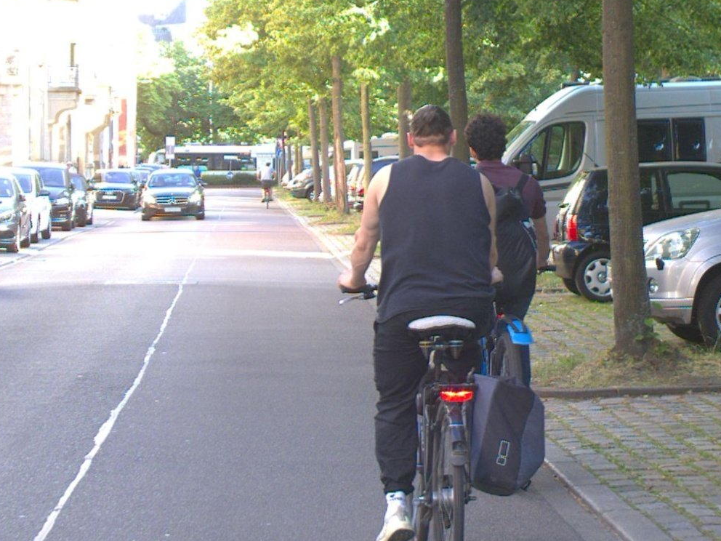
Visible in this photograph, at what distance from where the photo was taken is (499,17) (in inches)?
1138

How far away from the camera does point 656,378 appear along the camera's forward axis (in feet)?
54.3

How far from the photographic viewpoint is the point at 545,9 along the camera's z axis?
28153 millimetres

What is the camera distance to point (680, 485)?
1202 cm

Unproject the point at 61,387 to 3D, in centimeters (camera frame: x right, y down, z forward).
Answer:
(-209, 82, 1743)

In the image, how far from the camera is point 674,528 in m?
10.7

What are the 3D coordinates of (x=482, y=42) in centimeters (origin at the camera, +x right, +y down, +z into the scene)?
(143, -266, 2922)

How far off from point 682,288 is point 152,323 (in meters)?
6.70

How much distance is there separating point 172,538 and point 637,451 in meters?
4.00

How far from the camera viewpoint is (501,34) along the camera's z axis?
28.7m

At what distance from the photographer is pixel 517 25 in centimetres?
2873

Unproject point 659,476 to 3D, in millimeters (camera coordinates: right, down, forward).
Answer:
(1479, 1011, 12387)

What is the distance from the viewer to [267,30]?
214 feet

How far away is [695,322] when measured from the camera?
19.0 m
